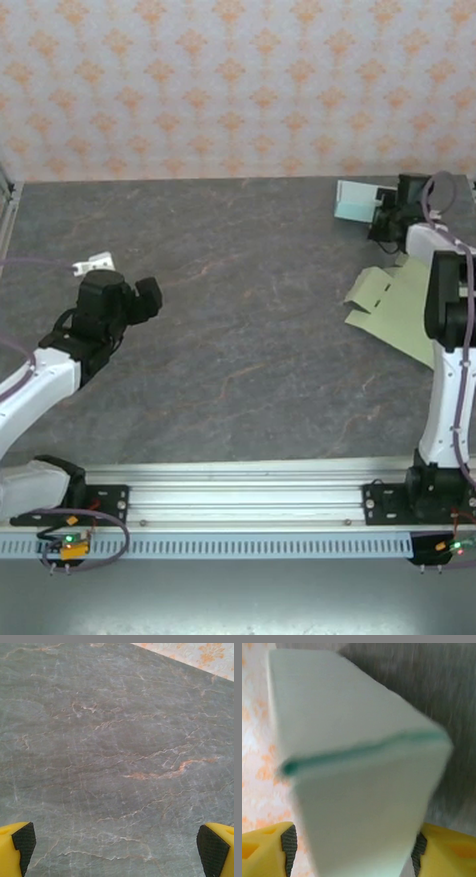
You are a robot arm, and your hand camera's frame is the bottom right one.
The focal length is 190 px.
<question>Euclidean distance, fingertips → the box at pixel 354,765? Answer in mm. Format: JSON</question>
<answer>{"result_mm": 54}</answer>
